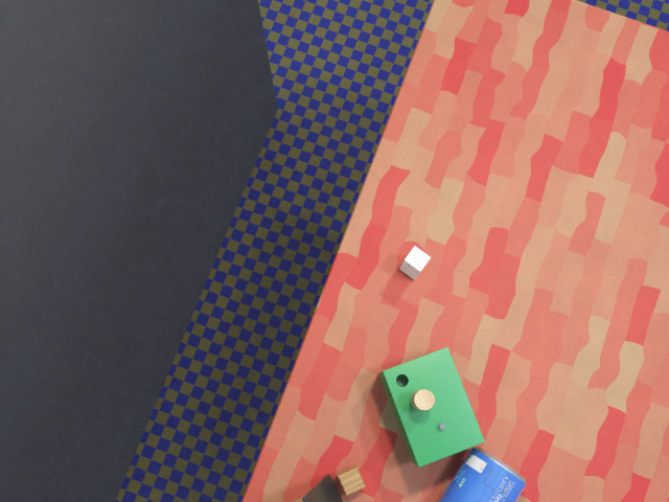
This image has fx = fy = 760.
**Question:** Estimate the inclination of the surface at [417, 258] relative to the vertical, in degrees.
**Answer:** 90

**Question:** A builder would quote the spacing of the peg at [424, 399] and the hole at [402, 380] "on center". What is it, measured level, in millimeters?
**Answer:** 30

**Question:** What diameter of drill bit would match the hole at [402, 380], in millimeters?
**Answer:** 15

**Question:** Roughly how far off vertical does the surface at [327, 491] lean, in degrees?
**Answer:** 12

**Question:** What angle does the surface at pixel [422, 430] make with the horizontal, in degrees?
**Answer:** 0

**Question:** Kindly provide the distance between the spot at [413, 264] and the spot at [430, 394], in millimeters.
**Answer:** 167

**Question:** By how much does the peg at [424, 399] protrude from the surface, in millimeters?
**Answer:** 40

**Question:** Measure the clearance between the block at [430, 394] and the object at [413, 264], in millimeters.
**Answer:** 97

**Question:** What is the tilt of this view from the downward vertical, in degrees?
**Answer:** 11

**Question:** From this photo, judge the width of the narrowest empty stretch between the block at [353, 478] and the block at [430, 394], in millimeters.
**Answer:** 64

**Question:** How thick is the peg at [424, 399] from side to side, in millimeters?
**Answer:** 23

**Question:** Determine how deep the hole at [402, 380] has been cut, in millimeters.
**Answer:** 27

